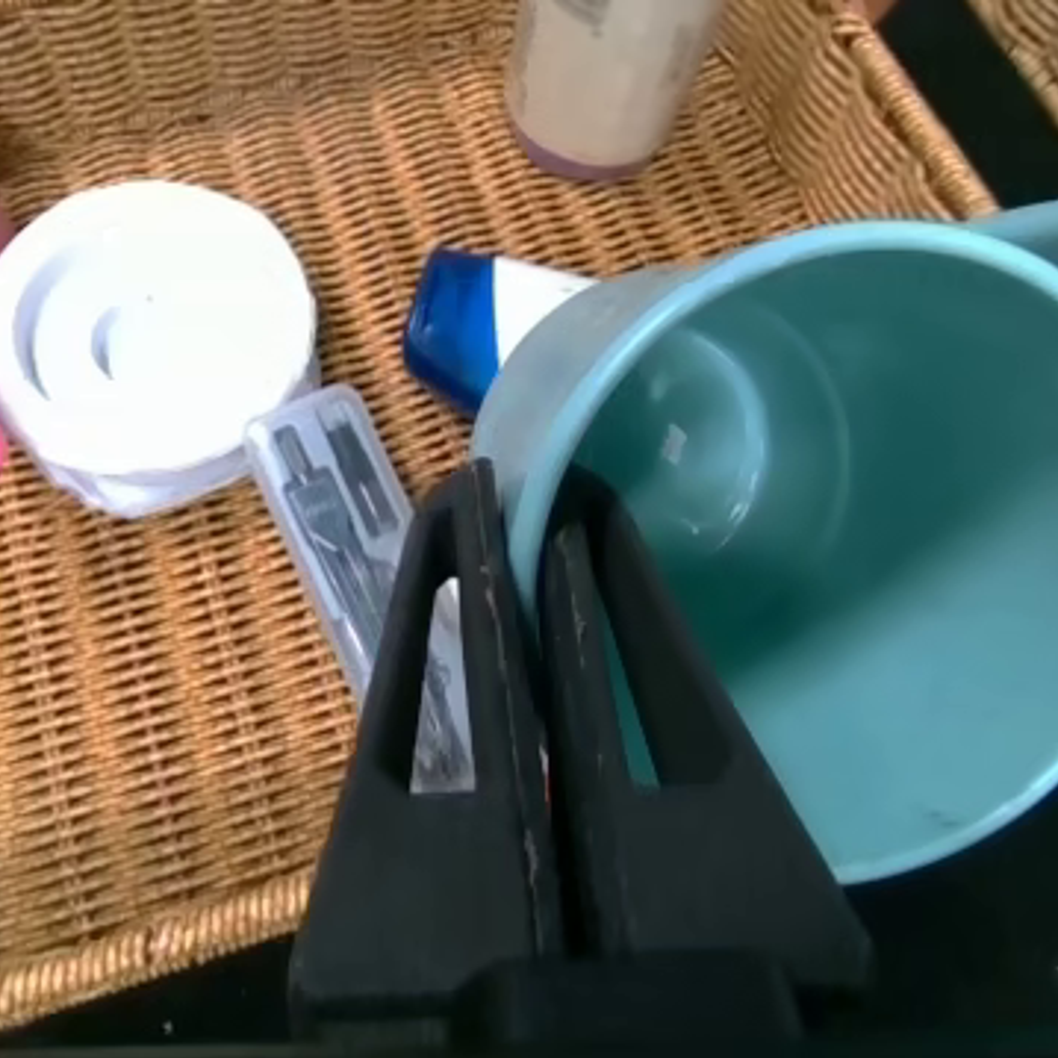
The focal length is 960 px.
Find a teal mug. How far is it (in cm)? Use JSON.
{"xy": [894, 531], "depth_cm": 16.1}
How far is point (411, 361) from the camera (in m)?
0.299
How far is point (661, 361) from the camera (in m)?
0.180
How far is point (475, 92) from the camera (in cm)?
36.6
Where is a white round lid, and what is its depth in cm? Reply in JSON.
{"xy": [145, 325], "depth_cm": 29.6}
